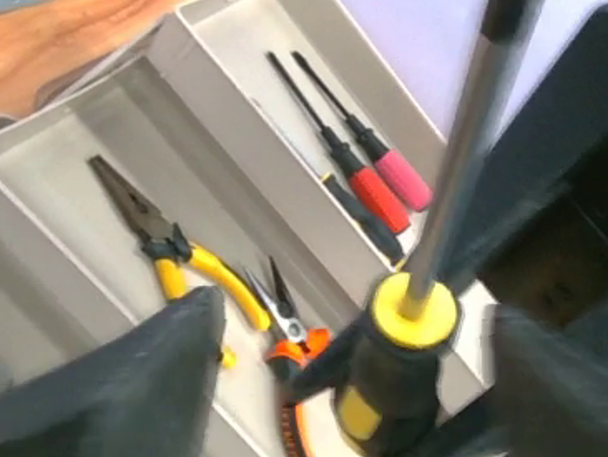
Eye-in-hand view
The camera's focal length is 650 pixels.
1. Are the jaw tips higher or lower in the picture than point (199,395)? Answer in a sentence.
In the picture, the jaw tips appear higher than point (199,395).
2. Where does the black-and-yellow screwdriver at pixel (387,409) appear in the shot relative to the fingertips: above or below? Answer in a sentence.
The black-and-yellow screwdriver at pixel (387,409) appears below the fingertips in the shot.
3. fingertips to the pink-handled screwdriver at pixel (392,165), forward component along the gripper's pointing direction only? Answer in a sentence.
Depth-wise, along the approach, the pink-handled screwdriver at pixel (392,165) lies in front of the fingers by 29.0cm.
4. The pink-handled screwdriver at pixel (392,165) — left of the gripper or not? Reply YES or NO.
NO
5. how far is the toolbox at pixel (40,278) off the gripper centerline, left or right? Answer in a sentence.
To be in line with the toolbox at pixel (40,278), the fingertips should slide 18.1cm to the left.
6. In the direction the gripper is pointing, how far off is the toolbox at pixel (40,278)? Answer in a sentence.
The fingertips would come level with the toolbox at pixel (40,278) after a forward move of 12.9cm.
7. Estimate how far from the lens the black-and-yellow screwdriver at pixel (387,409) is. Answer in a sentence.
The z-distance from the camera to the black-and-yellow screwdriver at pixel (387,409) is 13.3cm.
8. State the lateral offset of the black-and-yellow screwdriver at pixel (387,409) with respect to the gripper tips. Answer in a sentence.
The sideways correction needed to align the end effector with the black-and-yellow screwdriver at pixel (387,409) is 0.9cm to the right.
